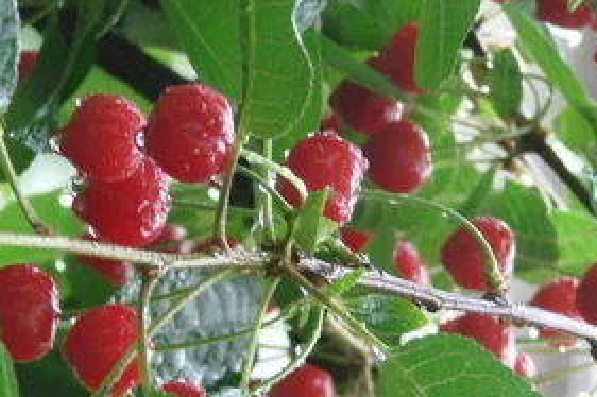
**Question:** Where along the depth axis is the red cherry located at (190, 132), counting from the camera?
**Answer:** about 18.2 in

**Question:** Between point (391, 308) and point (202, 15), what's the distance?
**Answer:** about 2.7 in

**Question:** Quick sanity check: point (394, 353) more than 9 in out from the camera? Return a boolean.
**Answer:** true

